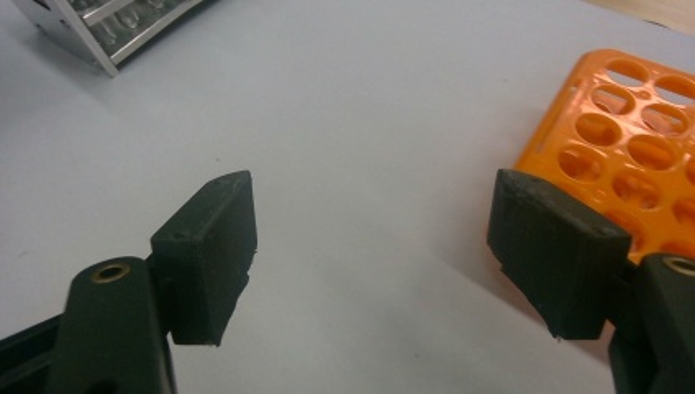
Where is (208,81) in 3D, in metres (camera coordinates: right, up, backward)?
(-0.099, 0.083, -0.255)

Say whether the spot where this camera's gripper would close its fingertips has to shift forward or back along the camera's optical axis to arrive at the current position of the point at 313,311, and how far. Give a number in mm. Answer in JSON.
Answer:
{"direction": "forward", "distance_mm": 58}

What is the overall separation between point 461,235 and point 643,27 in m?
0.233

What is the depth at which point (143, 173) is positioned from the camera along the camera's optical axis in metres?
0.215

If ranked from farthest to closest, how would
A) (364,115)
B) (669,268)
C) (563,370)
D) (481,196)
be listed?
(364,115) > (481,196) > (563,370) > (669,268)

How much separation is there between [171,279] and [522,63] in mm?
266

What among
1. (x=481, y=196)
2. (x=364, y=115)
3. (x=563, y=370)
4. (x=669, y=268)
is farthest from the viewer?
(x=364, y=115)

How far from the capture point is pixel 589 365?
154 millimetres

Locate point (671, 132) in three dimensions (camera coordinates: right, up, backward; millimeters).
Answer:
(145, 29, -158)

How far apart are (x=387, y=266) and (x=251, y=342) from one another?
0.074 m

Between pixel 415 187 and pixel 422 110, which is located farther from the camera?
pixel 422 110

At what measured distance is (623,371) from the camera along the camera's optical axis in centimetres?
6.6

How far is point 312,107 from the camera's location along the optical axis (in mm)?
238

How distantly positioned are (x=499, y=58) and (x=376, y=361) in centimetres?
22.1

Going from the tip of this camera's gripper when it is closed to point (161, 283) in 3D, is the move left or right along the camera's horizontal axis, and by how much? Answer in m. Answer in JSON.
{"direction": "left", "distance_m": 0.046}

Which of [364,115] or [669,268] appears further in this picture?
[364,115]

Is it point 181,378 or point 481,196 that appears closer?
point 181,378

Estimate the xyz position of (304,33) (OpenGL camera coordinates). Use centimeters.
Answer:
(-3.4, 12.8, -27.9)

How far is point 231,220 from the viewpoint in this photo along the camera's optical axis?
84 mm

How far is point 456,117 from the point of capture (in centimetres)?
22.9

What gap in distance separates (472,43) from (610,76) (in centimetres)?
10.7

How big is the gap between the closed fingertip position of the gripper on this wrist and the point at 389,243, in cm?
7.7

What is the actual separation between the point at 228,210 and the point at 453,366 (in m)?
0.126

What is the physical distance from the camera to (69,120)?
0.240 metres

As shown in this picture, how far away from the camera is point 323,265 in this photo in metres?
0.182

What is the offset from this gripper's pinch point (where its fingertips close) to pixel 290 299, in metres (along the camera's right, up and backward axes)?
(-0.036, -0.043, -0.061)

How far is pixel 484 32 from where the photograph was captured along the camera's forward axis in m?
0.271
